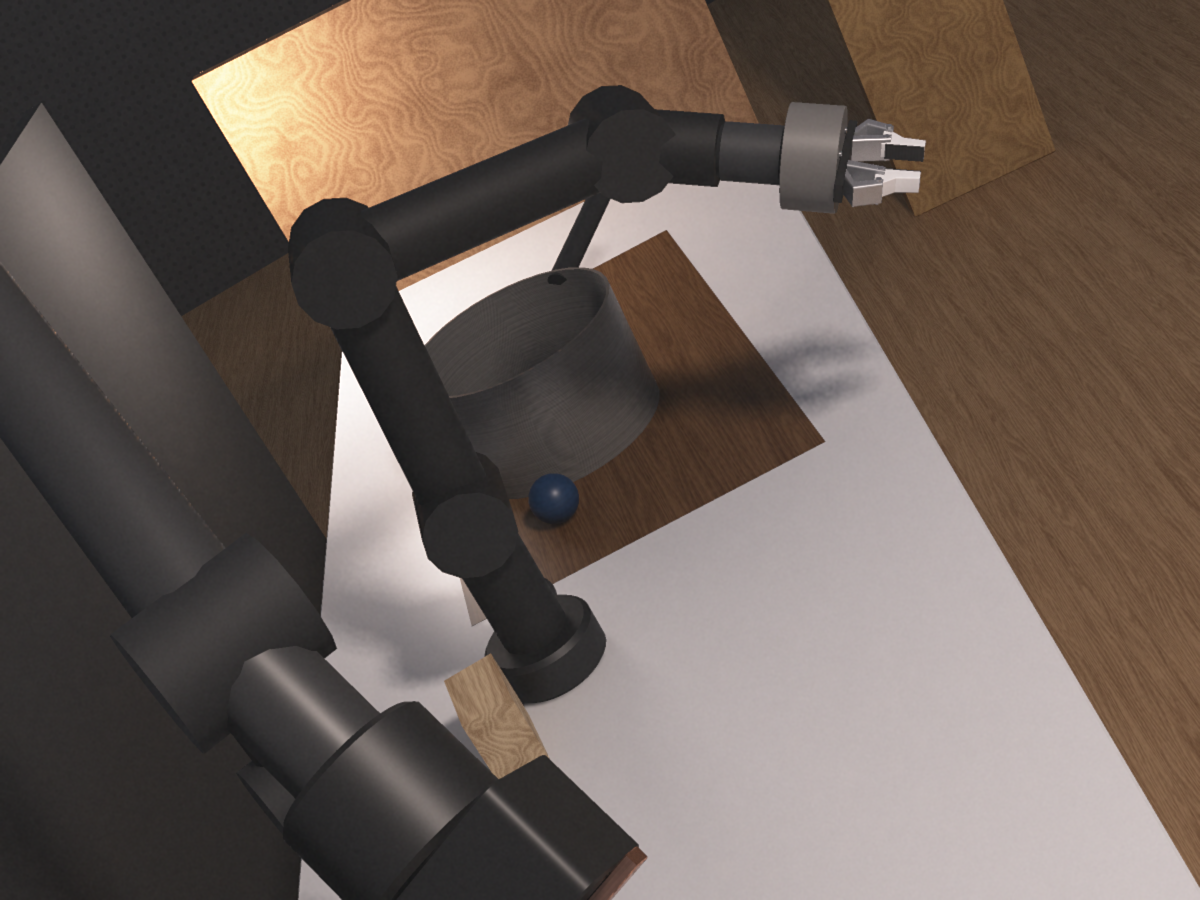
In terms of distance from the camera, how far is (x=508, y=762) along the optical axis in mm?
1187

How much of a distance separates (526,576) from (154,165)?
3468 mm

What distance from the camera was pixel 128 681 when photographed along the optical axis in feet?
4.976

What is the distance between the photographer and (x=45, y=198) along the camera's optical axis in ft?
6.027

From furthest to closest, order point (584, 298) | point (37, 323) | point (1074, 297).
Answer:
point (1074, 297) → point (584, 298) → point (37, 323)

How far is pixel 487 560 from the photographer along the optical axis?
3.932 feet

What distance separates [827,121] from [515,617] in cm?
40.9

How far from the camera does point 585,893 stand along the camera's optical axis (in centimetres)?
59.8

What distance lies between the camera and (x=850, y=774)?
3.453 feet

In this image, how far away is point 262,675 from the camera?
0.648 m

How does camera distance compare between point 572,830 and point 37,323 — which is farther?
point 37,323

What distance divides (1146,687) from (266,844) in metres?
0.977

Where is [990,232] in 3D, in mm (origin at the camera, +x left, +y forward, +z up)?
(-671, 2962, 374)

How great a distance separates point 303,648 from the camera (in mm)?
663

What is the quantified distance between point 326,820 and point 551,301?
1040 mm

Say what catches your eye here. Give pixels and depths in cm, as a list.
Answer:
- pot (562, 392): 146.6 cm

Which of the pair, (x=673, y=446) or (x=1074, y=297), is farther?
(x=1074, y=297)

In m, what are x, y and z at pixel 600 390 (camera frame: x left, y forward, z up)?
(0.000, 1.485, 0.051)
